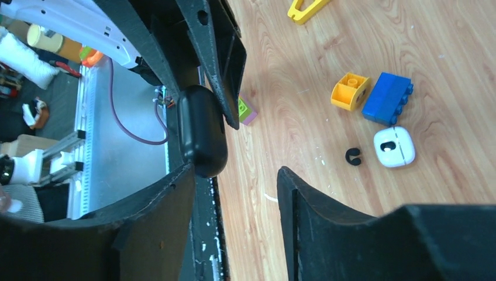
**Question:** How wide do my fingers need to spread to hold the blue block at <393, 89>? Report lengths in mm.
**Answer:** 44 mm or so.

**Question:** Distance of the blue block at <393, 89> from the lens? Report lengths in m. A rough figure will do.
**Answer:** Depth: 0.34 m.

